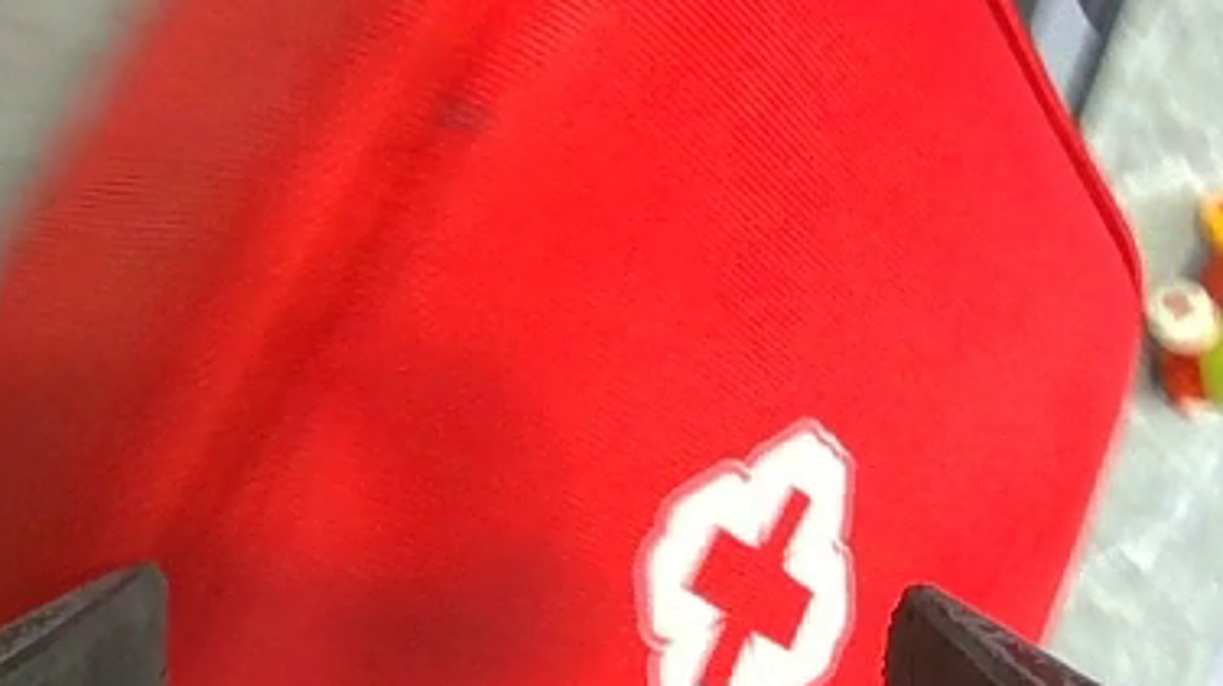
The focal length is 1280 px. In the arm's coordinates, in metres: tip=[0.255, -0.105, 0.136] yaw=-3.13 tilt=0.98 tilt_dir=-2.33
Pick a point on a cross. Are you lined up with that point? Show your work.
Cross: at (746, 580)
Where the gripper would land, going straight down: (345, 535)
Gap right in the picture ≈ 0.086 m
Gap up in the picture ≈ -0.026 m
Picture right, in the arm's axes = (cos(yaw), sin(yaw)) = (cos(-3.13), sin(-3.13)) = (-1.000, -0.012)
Picture up, in the arm's axes = (-sin(yaw), cos(yaw)) = (0.012, -1.000)
Move = gap right · picture right + gap up · picture up = 0.086 · (-1.000, -0.012) + (-0.026) · (0.012, -1.000) = (-0.086, 0.025) m
Goal = tip + move = (0.255, -0.105) + (-0.086, 0.025) = (0.169, -0.080) m
Distance to move = √((-0.086)² + 0.025²) = 0.090 m
Lined up (within 0.02 m)? 0.090 ≥ 0.02, so no
